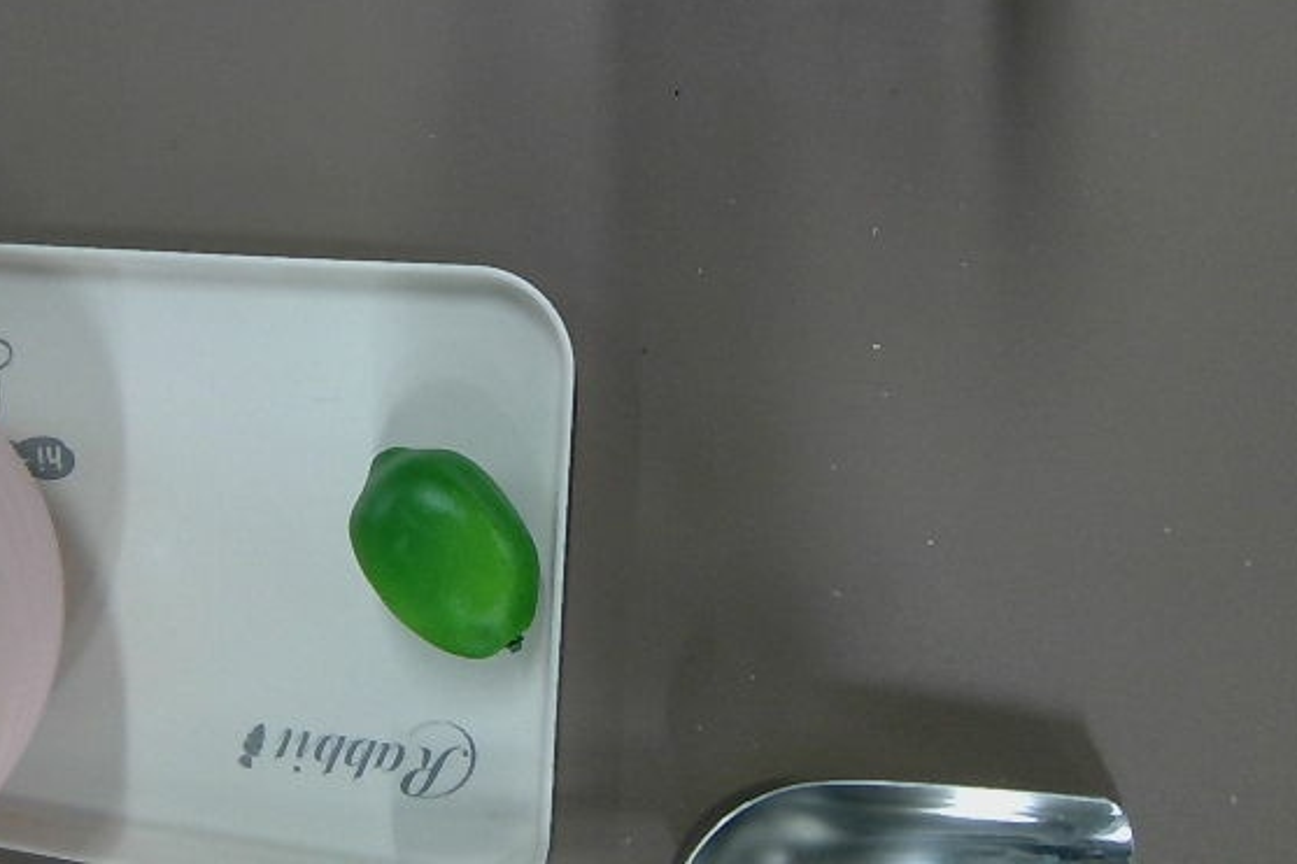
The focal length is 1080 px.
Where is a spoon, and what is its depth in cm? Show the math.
Position in the image: (813, 823)
Edges: (716, 822), (1128, 822)
Apparent size = 1128 - 716 = 412 px
Actual size: about 12.6 cm
Depth = focal length * actual size / apparent size = 1080 * 12.6 / 412 = 33.0 cm
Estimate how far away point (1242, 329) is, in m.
0.326
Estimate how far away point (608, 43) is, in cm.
36.3
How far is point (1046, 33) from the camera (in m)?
0.336
